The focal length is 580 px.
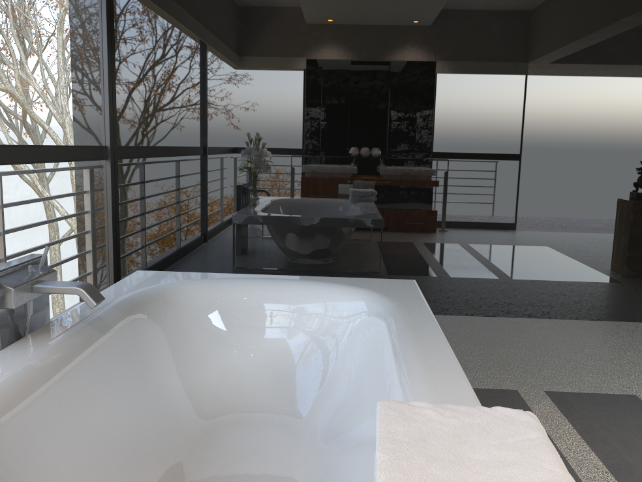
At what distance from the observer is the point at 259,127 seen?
3793 millimetres

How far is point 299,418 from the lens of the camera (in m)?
2.31

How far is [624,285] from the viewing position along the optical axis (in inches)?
152

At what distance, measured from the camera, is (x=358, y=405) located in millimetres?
1984

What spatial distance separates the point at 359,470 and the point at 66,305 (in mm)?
3729

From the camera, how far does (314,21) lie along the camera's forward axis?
3.67 m

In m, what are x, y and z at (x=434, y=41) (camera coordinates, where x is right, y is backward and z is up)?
(0.72, -3.66, 1.27)

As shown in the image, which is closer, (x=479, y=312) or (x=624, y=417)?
(x=624, y=417)

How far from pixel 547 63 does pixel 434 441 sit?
3.30 m

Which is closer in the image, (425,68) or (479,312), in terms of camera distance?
(425,68)

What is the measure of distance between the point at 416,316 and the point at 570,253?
2.17 m

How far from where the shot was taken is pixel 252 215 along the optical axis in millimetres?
3887

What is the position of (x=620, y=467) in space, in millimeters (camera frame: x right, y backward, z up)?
(1070, -2084, -810)

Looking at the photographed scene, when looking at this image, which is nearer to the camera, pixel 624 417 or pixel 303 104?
pixel 624 417

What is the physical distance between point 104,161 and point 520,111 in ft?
17.1

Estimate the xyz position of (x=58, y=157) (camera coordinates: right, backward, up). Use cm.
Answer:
(-144, -315, 45)

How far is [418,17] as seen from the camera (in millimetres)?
3643

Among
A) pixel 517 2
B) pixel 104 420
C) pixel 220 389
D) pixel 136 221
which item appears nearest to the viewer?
pixel 104 420

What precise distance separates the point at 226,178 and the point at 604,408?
101 inches

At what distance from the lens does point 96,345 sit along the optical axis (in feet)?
6.18

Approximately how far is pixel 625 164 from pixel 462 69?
3.99 feet

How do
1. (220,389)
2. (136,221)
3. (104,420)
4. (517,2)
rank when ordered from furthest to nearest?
1. (136,221)
2. (517,2)
3. (220,389)
4. (104,420)

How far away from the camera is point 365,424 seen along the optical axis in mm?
1777
